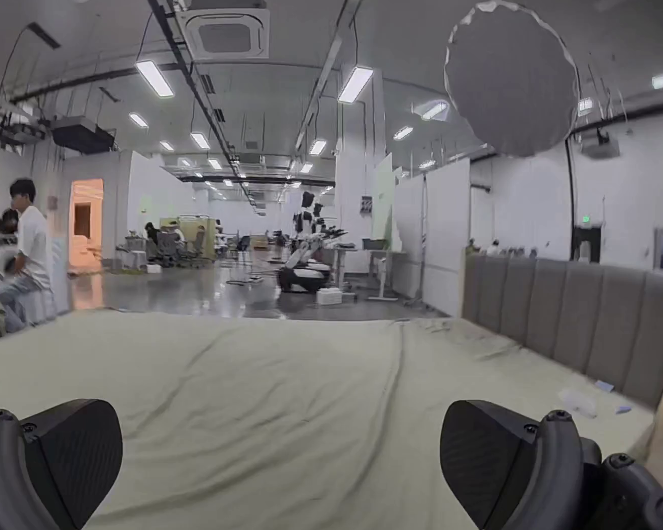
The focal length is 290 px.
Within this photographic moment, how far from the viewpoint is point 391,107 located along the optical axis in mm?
7995

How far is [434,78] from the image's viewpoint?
6.400 metres

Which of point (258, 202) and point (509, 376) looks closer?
point (509, 376)

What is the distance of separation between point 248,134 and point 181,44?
535.7cm

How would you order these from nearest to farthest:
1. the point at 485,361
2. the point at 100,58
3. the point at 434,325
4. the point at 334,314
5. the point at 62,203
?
1. the point at 485,361
2. the point at 434,325
3. the point at 334,314
4. the point at 100,58
5. the point at 62,203

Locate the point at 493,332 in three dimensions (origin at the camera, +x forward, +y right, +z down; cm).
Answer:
(116.9, 74.5, 29.4)

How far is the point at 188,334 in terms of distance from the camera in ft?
3.121

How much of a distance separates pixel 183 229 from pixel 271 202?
2732mm

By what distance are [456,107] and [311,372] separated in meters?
1.668

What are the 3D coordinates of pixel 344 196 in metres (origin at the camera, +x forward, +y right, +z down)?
(6.599, 0.318, -1.598)

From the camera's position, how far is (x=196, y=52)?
9.150 ft

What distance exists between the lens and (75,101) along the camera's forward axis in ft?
15.940

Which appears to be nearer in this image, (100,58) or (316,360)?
(316,360)

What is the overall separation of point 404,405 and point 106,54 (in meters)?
8.011

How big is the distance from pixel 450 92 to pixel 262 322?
65.89 inches

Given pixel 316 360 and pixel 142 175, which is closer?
pixel 316 360

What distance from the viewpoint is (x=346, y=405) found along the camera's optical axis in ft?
1.959

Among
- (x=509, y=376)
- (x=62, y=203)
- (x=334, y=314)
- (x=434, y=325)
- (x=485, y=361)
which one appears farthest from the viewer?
(x=62, y=203)

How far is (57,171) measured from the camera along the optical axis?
4999 millimetres

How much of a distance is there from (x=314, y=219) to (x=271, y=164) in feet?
16.537

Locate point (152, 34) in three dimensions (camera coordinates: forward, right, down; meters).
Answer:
(3.823, -3.399, -4.849)

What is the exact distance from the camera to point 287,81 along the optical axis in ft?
22.177

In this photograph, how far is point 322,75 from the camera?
5137 millimetres
